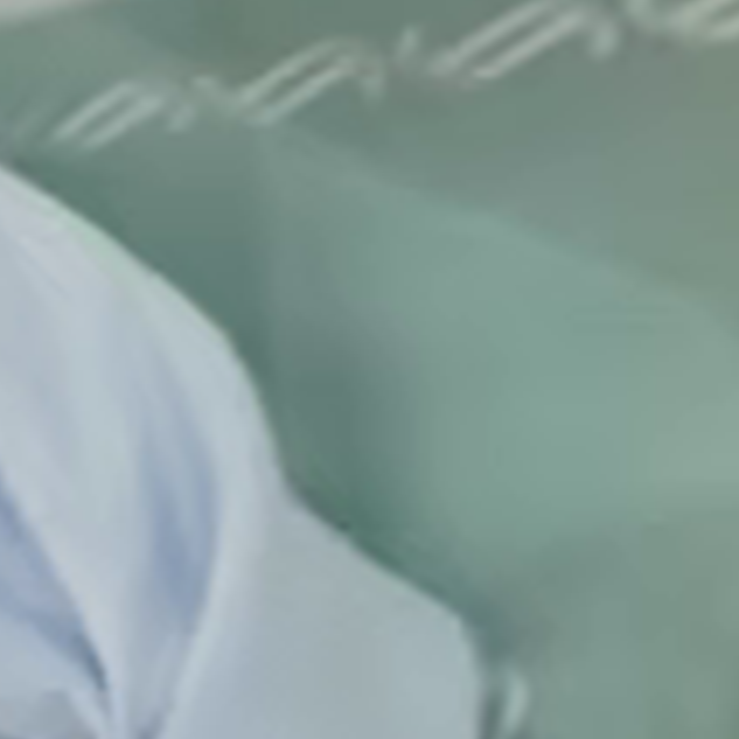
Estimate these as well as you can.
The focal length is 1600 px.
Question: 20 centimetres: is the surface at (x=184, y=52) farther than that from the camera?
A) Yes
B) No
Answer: A) Yes

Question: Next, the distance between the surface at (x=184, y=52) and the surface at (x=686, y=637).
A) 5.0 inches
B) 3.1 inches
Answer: A) 5.0 inches

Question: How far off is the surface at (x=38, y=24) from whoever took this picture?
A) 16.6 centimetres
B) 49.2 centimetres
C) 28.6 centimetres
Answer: C) 28.6 centimetres

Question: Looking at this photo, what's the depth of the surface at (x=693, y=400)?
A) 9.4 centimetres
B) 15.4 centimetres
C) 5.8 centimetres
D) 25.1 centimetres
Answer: D) 25.1 centimetres

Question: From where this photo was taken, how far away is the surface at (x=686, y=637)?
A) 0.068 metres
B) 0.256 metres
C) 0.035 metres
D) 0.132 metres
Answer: B) 0.256 metres

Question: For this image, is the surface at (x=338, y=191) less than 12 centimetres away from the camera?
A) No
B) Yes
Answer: A) No

